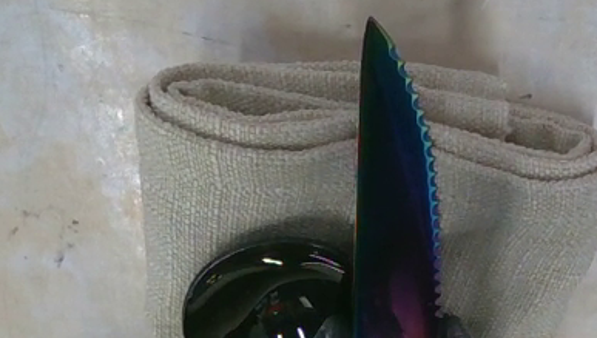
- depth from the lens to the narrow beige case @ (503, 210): 12.7 centimetres.
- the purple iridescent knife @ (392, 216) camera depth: 12.4 centimetres.
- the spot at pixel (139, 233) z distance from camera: 16.5 centimetres.
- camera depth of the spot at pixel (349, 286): 13.3 centimetres.
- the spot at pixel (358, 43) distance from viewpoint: 13.5 centimetres.
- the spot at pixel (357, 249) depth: 12.7 centimetres.
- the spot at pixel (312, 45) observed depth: 13.8 centimetres.
